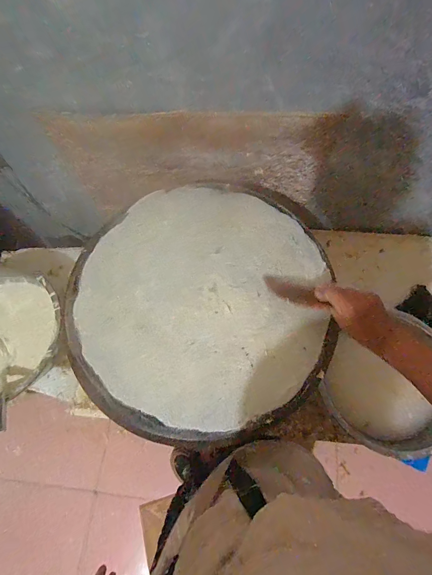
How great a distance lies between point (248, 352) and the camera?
1.698ft

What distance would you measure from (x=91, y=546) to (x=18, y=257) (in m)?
1.198

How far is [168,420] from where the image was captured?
1.592ft

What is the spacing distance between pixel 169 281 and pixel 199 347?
0.147 meters

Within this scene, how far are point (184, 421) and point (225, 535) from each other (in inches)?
6.42

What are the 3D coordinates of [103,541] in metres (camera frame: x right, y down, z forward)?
(-0.484, 1.089, 1.213)

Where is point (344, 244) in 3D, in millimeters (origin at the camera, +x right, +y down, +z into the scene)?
(417, -141, 919)

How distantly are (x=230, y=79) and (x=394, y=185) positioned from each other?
51.5 cm

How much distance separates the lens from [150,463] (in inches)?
60.82

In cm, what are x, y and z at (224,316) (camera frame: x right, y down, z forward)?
(1.6, 5.6, 54.3)

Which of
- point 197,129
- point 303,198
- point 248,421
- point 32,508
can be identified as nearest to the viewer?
point 248,421

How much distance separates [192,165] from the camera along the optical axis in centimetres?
73.7

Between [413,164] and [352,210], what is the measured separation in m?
0.191

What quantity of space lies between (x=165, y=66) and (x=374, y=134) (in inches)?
18.45

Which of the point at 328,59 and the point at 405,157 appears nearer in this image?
the point at 328,59

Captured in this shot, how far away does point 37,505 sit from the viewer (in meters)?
1.115

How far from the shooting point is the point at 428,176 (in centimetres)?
71.7

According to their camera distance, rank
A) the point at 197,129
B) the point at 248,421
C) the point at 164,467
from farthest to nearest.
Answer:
1. the point at 164,467
2. the point at 197,129
3. the point at 248,421

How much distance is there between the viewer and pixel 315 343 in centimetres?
52.5

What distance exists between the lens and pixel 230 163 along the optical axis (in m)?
0.725

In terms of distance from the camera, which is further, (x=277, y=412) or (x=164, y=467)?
(x=164, y=467)

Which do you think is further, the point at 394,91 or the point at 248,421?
the point at 394,91

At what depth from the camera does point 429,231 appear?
889mm
